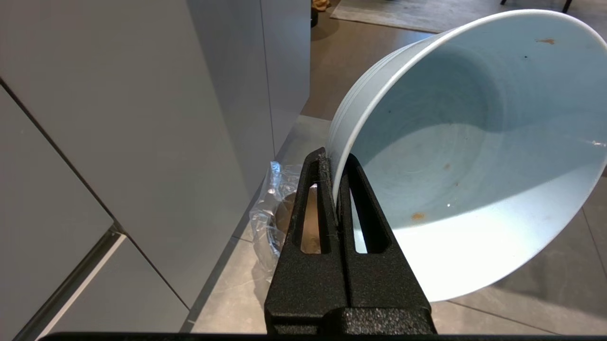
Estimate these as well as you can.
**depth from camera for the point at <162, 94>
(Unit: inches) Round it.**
16 inches

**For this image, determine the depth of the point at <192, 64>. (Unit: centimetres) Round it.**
45 centimetres

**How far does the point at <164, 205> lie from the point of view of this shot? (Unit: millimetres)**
471 millimetres

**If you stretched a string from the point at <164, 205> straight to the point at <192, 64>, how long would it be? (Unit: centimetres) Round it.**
22 centimetres

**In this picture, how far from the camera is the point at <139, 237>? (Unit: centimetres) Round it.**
43 centimetres

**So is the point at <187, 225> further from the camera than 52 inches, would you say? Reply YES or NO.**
NO

